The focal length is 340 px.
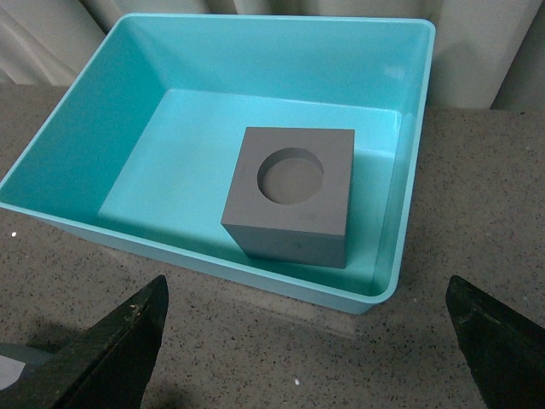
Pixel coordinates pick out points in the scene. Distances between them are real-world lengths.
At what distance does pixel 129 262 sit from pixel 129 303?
28.6cm

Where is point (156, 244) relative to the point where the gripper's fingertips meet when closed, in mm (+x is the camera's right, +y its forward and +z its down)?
(-87, 128, 2)

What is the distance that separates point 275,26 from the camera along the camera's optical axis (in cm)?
32.1

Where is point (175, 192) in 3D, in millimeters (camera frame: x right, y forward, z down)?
(-106, 370, -18)

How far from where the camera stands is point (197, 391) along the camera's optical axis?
27.7 centimetres

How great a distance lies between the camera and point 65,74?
0.473 metres

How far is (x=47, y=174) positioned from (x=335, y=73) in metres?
0.297

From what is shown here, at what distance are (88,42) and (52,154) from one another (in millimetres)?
178

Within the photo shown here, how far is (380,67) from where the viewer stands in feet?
1.062

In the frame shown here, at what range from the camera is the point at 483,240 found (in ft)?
0.944

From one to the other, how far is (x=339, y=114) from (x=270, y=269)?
0.621ft

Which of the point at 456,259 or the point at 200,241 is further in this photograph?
the point at 200,241

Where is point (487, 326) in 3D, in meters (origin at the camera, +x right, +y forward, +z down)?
(0.053, 0.083, 0.029)

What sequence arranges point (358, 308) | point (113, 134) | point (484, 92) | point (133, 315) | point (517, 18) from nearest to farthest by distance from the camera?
1. point (133, 315)
2. point (358, 308)
3. point (517, 18)
4. point (484, 92)
5. point (113, 134)

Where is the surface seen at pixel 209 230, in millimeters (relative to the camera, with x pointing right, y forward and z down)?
(-63, 340, 22)

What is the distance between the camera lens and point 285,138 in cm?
27.3

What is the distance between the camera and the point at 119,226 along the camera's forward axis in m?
0.365

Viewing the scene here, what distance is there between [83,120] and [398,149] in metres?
0.312

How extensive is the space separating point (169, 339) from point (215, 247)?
91 millimetres

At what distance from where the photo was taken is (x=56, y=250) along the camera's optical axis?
37.0 cm

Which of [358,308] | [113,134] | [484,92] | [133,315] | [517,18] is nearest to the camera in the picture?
[133,315]

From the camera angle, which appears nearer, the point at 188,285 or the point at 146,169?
the point at 188,285

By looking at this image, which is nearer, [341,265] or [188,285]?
[341,265]

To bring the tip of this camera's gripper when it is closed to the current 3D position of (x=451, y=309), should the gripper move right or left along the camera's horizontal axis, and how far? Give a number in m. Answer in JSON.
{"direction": "right", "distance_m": 0.044}

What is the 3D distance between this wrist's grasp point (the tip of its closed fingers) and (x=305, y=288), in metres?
0.109

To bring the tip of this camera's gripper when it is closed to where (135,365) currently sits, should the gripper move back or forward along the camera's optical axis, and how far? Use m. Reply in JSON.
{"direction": "back", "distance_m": 0.020}

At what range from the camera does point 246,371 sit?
0.276 metres
